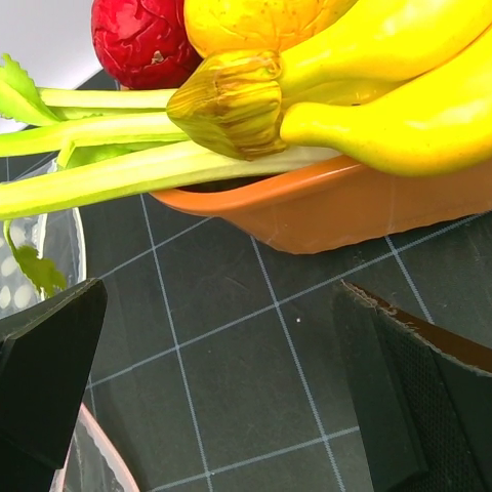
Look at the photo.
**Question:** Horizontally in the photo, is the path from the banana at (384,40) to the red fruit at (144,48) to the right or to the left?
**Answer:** left

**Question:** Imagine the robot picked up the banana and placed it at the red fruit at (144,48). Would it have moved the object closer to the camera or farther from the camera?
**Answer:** farther

